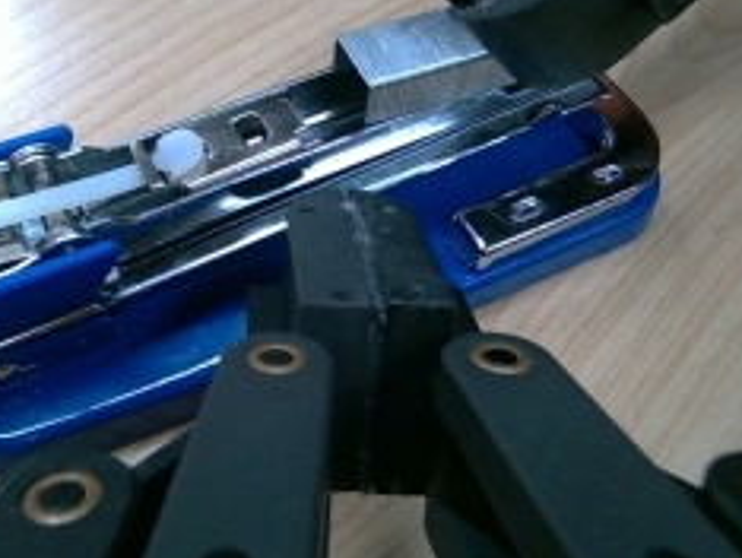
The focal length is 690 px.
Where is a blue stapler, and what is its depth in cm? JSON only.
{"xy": [45, 264], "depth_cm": 9.0}
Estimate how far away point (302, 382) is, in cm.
6.6
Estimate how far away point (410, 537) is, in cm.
10.3
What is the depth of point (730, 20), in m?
0.171
